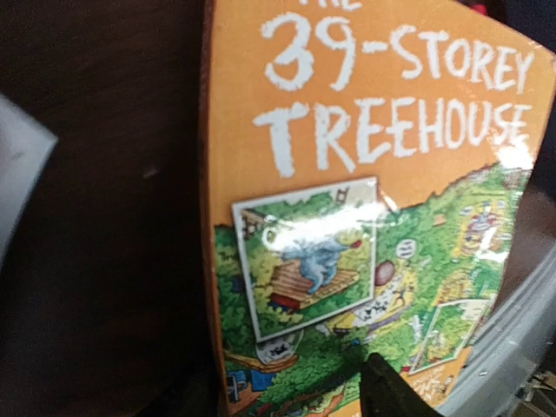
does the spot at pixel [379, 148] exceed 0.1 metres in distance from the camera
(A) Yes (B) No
(B) No

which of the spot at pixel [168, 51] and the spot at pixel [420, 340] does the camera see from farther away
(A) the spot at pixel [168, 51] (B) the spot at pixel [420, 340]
(B) the spot at pixel [420, 340]

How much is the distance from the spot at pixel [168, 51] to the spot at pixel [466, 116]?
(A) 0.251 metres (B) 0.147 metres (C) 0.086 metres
(C) 0.086 metres

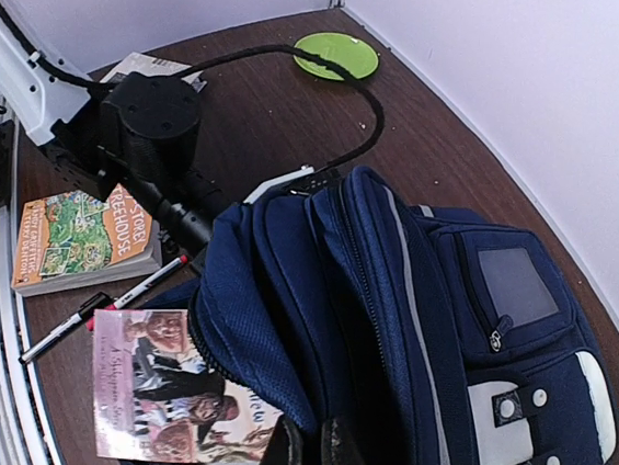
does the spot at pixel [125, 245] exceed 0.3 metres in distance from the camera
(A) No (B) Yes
(B) Yes

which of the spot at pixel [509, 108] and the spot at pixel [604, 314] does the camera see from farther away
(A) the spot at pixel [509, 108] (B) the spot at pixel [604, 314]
(A) the spot at pixel [509, 108]

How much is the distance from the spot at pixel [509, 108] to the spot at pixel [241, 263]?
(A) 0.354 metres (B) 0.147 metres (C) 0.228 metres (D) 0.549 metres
(D) 0.549 metres

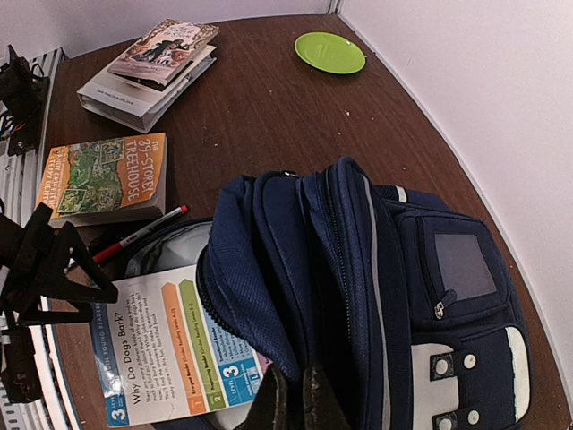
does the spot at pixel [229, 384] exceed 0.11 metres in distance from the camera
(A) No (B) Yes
(B) Yes

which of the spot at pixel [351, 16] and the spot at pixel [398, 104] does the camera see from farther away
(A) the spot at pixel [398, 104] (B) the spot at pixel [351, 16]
(B) the spot at pixel [351, 16]

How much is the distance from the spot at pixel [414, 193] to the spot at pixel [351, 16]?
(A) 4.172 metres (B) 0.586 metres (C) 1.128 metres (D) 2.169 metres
(B) 0.586 metres

